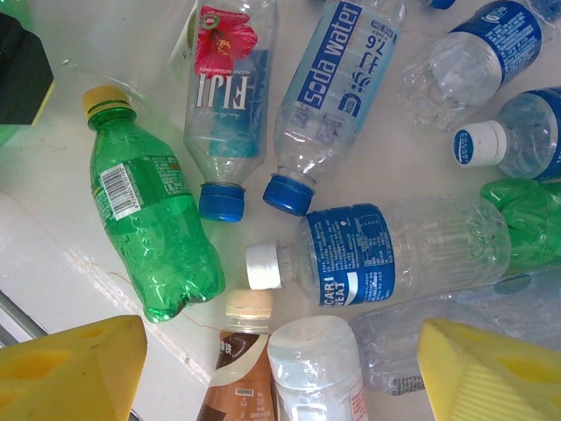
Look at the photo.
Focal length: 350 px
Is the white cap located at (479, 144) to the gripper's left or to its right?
right

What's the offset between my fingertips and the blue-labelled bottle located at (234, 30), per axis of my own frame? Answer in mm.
left: 32mm, up: 77mm and forward: 186mm

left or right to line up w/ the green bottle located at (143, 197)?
left

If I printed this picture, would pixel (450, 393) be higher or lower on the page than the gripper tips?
lower

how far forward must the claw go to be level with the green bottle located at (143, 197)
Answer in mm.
117mm

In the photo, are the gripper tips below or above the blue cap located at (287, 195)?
below

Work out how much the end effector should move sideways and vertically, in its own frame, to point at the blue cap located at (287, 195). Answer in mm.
right: 3mm and down: 21mm

